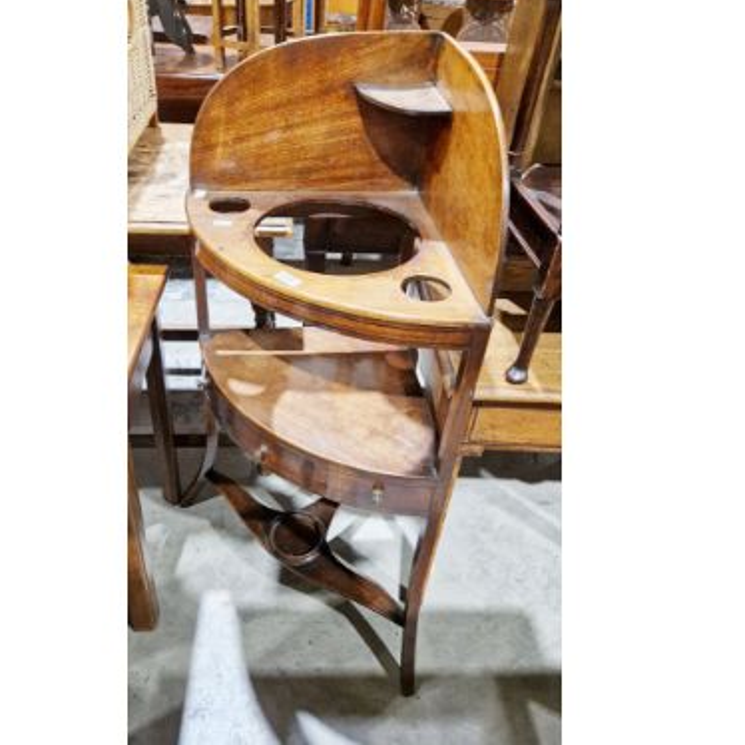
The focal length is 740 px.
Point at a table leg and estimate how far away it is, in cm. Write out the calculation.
Pixel: (162, 419)
Endpoints: (152, 323), (174, 502)
Size in pixels = √((174 − 152)² + (502 − 323)²) = 180 px
Actual size ≈ 40.7 cm
Depth = focal length × actual size ÷ size in pixels = 740 × 40.7 ÷ 180 = 167.3 cm
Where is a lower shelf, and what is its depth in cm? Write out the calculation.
Pixel: (327, 413)
Endpoints: (202, 345), (435, 473)
Size in pixels = √((435 − 202)² + (473 − 345)²) = 266 px
Actual size ≈ 48.3 cm
Depth = focal length × actual size ÷ size in pixels = 740 × 48.3 ÷ 266 = 134.4 cm
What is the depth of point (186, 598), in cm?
163.9
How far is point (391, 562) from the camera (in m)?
1.749
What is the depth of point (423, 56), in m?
1.265
